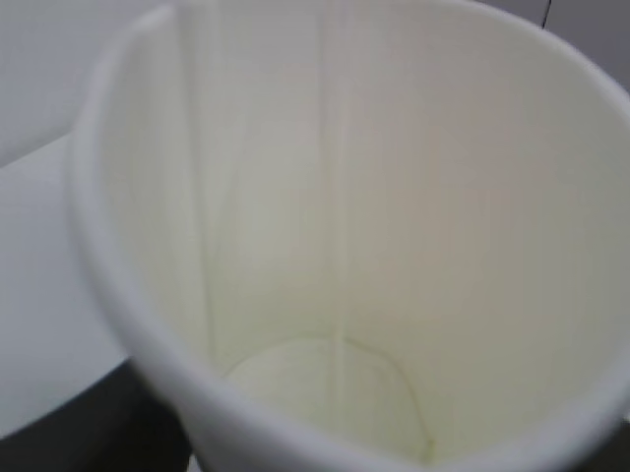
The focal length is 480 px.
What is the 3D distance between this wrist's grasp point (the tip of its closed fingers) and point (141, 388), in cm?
4.9

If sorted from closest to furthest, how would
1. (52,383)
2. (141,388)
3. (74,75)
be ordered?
(141,388)
(52,383)
(74,75)

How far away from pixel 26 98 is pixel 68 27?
0.249 ft

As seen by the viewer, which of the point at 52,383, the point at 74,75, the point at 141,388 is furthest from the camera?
the point at 74,75

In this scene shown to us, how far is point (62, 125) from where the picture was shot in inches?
18.98

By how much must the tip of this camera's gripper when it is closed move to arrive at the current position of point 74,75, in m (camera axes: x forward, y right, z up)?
(0.351, -0.235, 0.171)

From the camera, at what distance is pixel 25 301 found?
31.5cm

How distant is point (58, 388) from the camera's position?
10.42 inches

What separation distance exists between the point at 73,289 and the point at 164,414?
0.889 ft

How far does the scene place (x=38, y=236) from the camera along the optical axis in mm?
367

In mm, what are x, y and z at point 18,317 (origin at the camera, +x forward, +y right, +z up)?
(305, -185, -61)

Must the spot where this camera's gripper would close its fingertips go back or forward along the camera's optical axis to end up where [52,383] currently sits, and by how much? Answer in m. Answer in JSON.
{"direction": "forward", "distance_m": 0.147}

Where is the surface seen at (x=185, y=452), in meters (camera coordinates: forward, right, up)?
(0.098, -0.026, -0.047)

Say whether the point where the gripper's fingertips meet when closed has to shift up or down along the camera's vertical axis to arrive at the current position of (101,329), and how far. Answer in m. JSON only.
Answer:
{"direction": "down", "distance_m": 0.035}

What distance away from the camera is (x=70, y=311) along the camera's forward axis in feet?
1.01

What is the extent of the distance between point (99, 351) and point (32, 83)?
0.29m

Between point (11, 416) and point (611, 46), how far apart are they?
873 millimetres

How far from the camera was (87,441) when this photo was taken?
0.07 meters

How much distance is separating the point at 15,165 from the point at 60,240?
135mm

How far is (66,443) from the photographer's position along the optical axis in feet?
0.22

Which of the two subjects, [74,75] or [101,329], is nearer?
[101,329]

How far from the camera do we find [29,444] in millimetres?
67

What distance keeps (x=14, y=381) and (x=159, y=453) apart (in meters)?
0.23

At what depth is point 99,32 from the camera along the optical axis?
0.47 metres

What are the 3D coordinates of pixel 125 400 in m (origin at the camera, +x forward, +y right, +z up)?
(0.080, -0.031, -0.030)

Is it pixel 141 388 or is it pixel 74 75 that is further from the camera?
pixel 74 75

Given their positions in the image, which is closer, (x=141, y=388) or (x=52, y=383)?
(x=141, y=388)
